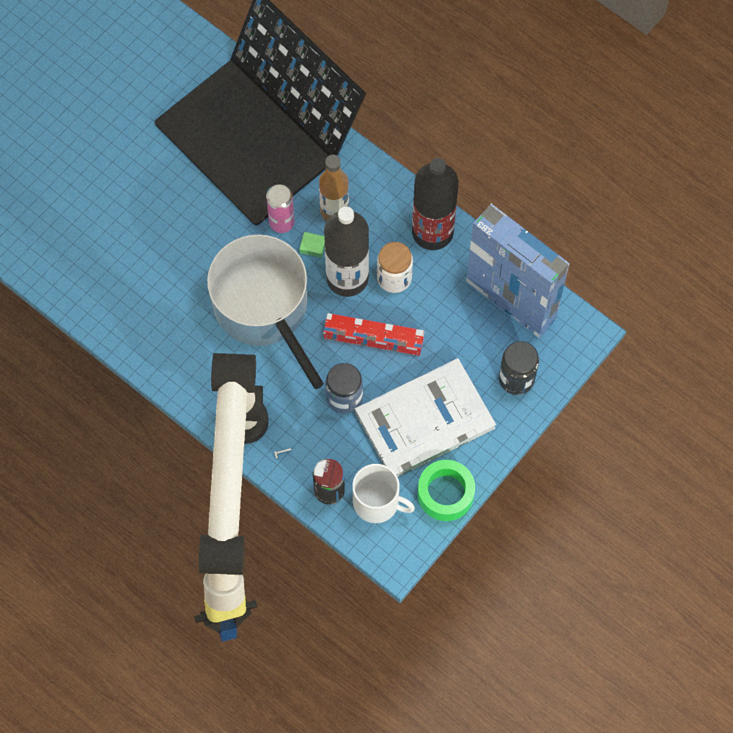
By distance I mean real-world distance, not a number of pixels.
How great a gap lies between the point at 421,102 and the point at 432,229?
1161 millimetres

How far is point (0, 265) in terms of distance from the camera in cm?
412.6

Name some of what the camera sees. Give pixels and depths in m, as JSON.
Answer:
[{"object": "mug", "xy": [377, 494], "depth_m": 3.947}, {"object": "jar", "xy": [518, 368], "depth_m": 3.910}]

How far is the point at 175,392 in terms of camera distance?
13.214ft

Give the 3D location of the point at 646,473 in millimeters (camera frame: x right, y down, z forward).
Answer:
(675, 257, 4774)

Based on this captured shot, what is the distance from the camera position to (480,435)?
13.105ft

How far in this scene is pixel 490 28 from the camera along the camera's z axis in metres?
5.20

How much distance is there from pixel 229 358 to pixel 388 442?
0.47 meters

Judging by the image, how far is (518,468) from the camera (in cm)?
477.8

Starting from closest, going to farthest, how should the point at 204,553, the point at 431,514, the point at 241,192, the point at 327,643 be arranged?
the point at 204,553, the point at 431,514, the point at 241,192, the point at 327,643

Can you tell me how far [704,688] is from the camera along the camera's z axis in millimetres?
4591

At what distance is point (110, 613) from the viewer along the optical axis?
4653 mm

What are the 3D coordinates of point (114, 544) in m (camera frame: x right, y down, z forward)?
(-0.598, 0.422, 4.712)

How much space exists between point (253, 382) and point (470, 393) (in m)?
0.55

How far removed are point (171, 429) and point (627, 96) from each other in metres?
1.47

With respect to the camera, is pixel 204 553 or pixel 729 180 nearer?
pixel 204 553

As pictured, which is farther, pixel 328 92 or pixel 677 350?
pixel 677 350

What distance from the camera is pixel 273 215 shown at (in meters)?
4.07
